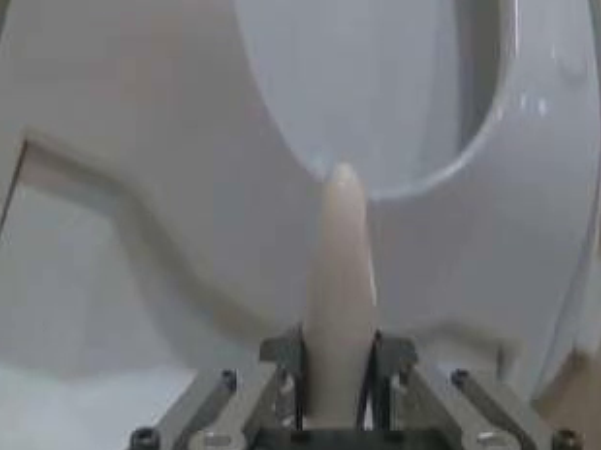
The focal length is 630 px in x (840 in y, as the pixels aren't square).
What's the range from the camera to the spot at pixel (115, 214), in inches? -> Close to 13.7 inches.
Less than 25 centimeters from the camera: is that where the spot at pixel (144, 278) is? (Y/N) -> N
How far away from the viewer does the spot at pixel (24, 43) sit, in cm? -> Estimated at 31.0 centimeters.
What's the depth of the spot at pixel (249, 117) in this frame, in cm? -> Its depth is about 34.4 centimeters.
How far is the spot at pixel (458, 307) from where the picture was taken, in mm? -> 397 millimeters from the camera.
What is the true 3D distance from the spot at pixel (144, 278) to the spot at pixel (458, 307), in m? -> They're about 0.192 meters apart.
